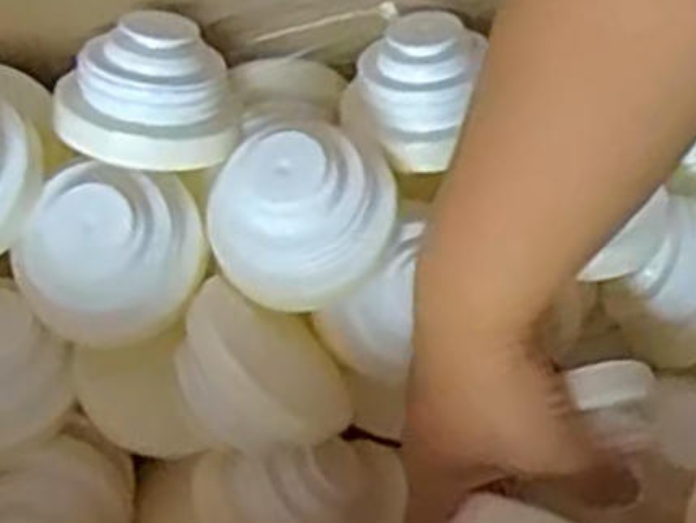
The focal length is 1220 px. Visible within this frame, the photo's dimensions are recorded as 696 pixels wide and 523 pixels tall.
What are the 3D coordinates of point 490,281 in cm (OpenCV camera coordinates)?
(5.0, 0.7, 43.4)

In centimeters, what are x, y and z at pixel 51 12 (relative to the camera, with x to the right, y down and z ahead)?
(-13.2, -11.1, 53.6)

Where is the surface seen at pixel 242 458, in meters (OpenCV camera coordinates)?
(-0.048, 0.089, 0.553)

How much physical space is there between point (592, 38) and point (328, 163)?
0.174m

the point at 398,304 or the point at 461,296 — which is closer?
the point at 461,296

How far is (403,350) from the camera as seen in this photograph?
0.560 metres

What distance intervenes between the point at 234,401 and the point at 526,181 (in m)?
0.186

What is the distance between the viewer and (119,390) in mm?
559

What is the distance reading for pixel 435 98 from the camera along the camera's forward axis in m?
0.559

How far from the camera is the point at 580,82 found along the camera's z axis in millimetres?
388

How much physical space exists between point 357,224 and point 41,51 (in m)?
0.178

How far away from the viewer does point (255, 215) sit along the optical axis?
1.688ft

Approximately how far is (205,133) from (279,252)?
0.066m

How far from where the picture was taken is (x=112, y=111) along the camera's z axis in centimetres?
53.6

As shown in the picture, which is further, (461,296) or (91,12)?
(91,12)

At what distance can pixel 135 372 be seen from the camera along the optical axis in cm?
55.7

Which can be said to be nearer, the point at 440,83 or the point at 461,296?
the point at 461,296

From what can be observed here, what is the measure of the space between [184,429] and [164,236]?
9.7 centimetres

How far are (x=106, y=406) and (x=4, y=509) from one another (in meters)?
0.068

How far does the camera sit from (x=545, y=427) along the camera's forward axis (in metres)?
0.476

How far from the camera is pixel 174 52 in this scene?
1.764 ft
